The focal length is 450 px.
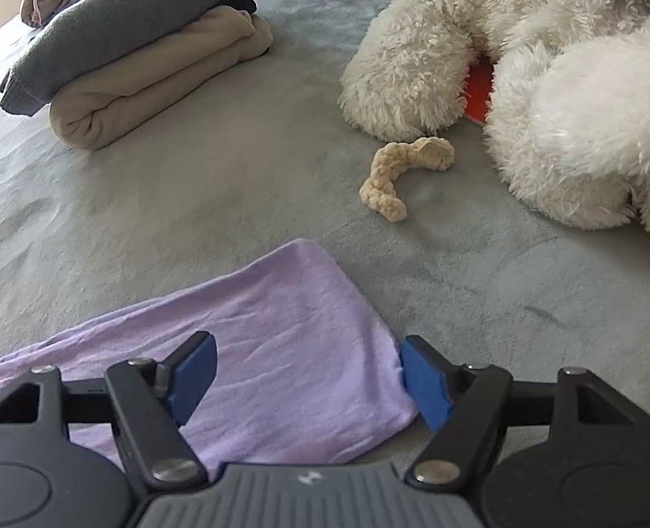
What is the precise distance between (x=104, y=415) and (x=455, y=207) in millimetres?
173

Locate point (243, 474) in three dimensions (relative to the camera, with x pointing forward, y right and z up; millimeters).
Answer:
(58, -11, -30)

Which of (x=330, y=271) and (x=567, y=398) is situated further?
(x=330, y=271)

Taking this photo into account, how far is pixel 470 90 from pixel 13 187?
377 millimetres

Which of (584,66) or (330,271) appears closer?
(584,66)

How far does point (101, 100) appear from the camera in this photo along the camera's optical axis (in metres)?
0.303

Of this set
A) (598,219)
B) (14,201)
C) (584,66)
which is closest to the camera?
(584,66)

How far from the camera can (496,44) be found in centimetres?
21.7

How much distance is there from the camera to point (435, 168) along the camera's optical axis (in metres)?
0.217

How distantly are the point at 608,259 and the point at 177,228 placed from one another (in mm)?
221

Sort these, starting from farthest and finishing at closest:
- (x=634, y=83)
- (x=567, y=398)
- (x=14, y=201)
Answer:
(x=14, y=201), (x=634, y=83), (x=567, y=398)

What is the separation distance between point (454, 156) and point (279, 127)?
113 mm

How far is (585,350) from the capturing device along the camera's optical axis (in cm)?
14.9

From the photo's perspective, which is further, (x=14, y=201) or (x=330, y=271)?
(x=14, y=201)

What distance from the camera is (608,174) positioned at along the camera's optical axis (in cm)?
12.9

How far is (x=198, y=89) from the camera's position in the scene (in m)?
0.336

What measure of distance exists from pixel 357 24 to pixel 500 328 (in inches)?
11.07

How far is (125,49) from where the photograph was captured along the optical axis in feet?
0.934

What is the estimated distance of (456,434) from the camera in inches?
2.76

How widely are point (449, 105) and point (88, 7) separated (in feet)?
0.847

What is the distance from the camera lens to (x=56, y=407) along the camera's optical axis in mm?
68

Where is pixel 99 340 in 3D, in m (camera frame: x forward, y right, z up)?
(0.199, -0.110, -0.039)

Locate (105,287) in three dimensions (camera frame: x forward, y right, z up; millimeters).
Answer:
(227, -121, -14)
